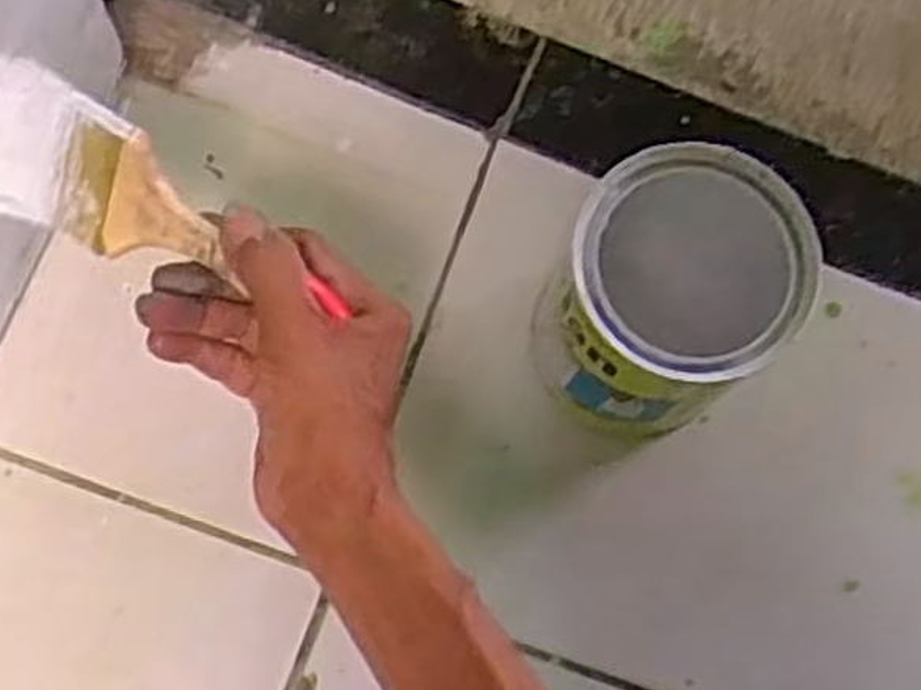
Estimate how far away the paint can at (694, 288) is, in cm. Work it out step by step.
Edges: (662, 143), (662, 436)
Physical size ~ 13.7 cm
Size in pixels = 436 - 143 = 293 px
Focal length ~ 1170 px
Distance from the camera = focal length * physical size / size in pixels = 1170 * 13.7 / 293 = 54.7 cm
